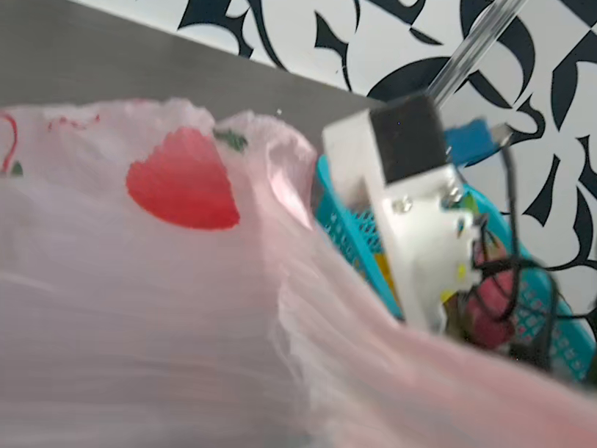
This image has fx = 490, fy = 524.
**Question:** Depth reading at the point at (x=328, y=17)? Tell me briefly.
**Answer:** It's about 75.4 cm away.

**Question:** Depth reading at the point at (x=440, y=23)? Tell me briefly.
**Answer:** It's about 86.3 cm away.

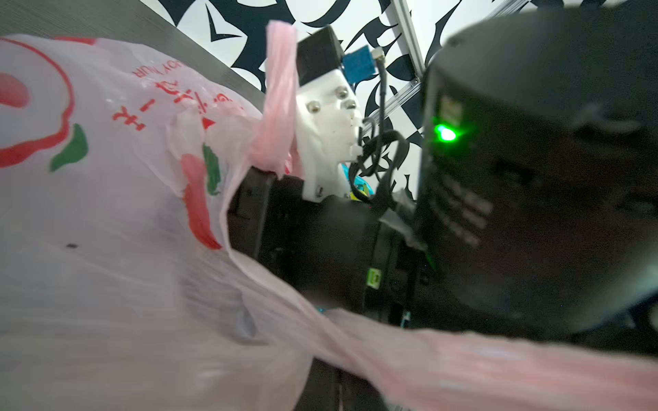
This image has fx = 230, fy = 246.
**Question:** Depth reading at the point at (x=173, y=38)? Tell me briefly.
**Answer:** It's about 41.3 cm away.

**Question:** Depth reading at the point at (x=197, y=54)? Tell me briefly.
**Answer:** It's about 45.2 cm away.

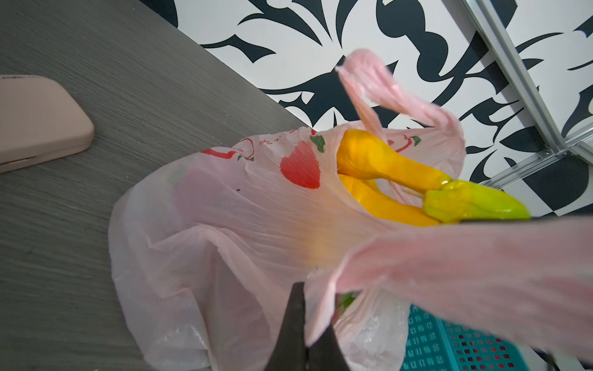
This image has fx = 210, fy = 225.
**Question:** Depth reading at the point at (x=122, y=341)? Tell me briefly.
**Answer:** It's about 15.7 cm away.

**Question:** Depth reading at the point at (x=242, y=116)? Tell me briefly.
**Answer:** It's about 40.9 cm away.

